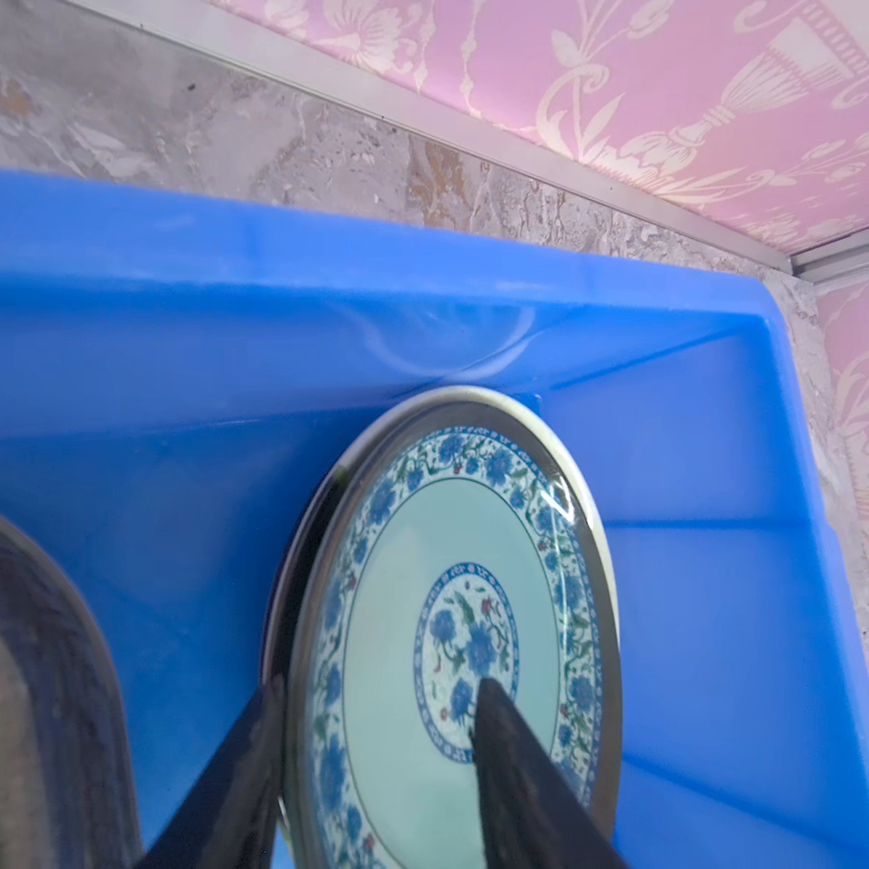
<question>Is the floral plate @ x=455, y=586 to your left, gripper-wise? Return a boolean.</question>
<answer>false</answer>
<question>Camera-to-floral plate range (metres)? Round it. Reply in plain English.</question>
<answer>Along the camera's viewing axis, the floral plate is 0.16 meters out.</answer>
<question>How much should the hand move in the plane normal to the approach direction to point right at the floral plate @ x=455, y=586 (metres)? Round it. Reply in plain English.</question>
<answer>The sideways and vertical offset from the gripper's axis to the floral plate @ x=455, y=586 is 0.03 meters to the right and 0.03 meters down.</answer>
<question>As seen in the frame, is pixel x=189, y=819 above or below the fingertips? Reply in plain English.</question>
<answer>Pixel x=189, y=819 appears below the fingertips in the frame.</answer>
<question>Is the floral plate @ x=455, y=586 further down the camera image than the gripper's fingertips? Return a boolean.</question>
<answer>False.</answer>
